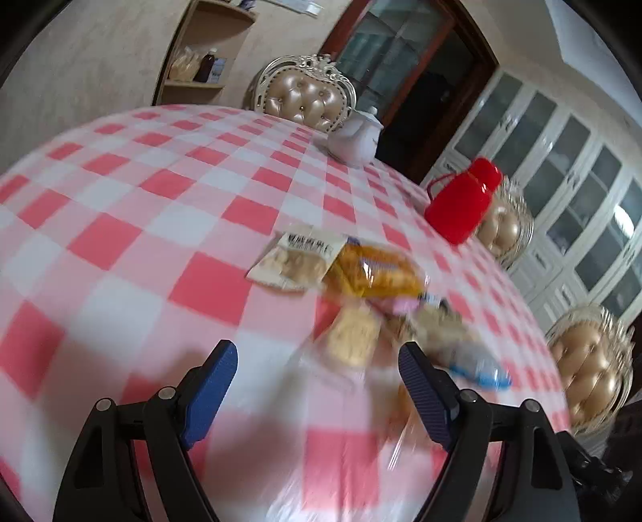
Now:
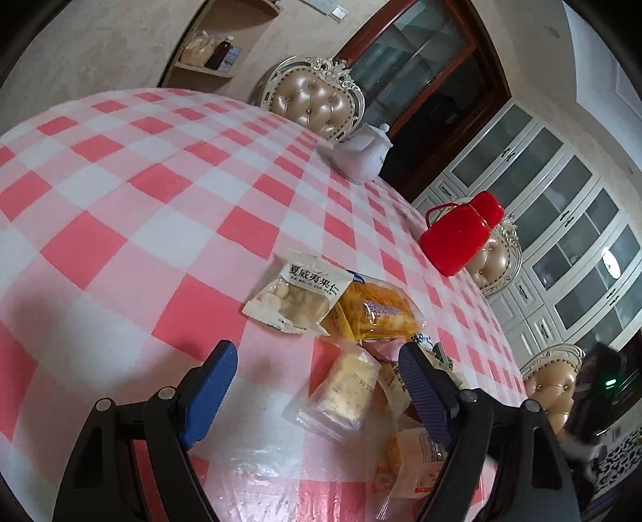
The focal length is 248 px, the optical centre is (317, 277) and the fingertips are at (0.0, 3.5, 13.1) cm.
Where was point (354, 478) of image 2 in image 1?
[363, 430]
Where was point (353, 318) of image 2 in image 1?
[350, 275]
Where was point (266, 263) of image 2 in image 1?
[268, 238]
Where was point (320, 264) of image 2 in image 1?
[317, 232]
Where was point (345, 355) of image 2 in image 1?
[346, 308]
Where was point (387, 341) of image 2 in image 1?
[388, 297]
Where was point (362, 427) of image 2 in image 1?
[367, 375]
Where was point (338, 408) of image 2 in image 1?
[340, 354]
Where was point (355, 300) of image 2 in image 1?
[351, 259]
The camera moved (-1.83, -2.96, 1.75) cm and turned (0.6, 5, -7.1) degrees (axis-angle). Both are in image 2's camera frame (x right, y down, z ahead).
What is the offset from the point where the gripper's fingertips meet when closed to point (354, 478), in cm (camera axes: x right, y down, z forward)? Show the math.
Same point in image 1: (363, 430)
Lens distortion: too large to triangulate
Depth by eye ≈ 12.6 cm
Right of the camera ≈ 2.5 cm
Down from the camera ≈ 13.7 cm
Offset = (right, down, depth) - fingertips = (2.5, 13.7, 12.6) - (0.0, 3.5, 13.1) = (2.5, 10.2, -0.5) cm
Between the fingers? no
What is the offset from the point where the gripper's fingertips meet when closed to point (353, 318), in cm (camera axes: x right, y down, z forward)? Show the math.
Same point in image 1: (350, 275)
Lens distortion: small
With the camera's turn undone = (350, 275) rotated by (-0.6, -5, 7.1) degrees = (328, 280)
Disparity in y = 280 - 318 = -38 px
Pixels from centre = 280 - 277 = 3 px
Depth = (focal length · move down - pixels from centre · move ahead) / disparity = (248 · (-2.96) - 3 · 1.75) / (-38) = (-734.08 - 5.25) / (-38) = -739.33 / (-38) = 19.5 cm
Right of the camera = (x - centre x) · depth / focal length = (353 - 317) · 19.5 / 248 = 2.8 cm
Down from the camera = (y - centre y) · depth / focal length = (318 - 277) · 19.5 / 248 = 3.2 cm
Offset = (right, down, depth) - fingertips = (2.8, 3.2, 19.5) - (0.0, 3.5, 13.1) = (2.8, -0.3, 6.4) cm
Between the fingers? no
